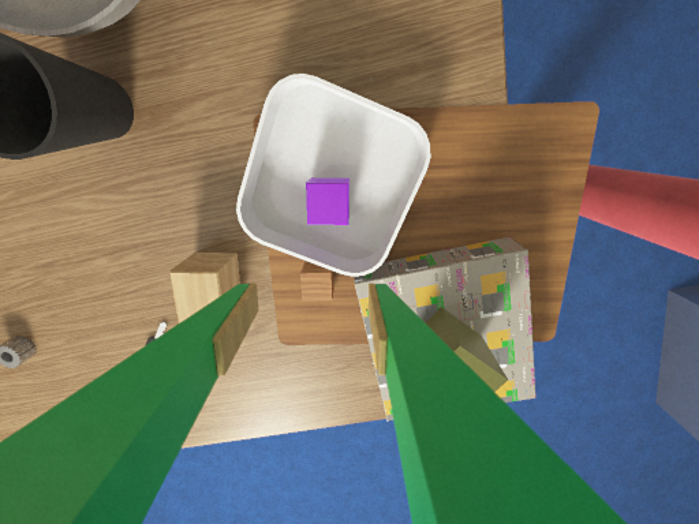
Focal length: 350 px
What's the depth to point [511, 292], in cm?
Around 29.5 cm.
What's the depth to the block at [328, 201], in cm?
Around 27.4 cm.
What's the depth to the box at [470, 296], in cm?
Around 29.8 cm.
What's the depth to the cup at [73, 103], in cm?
Around 21.7 cm.
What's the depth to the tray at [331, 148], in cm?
Around 29.2 cm.
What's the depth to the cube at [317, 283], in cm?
Around 30.9 cm.
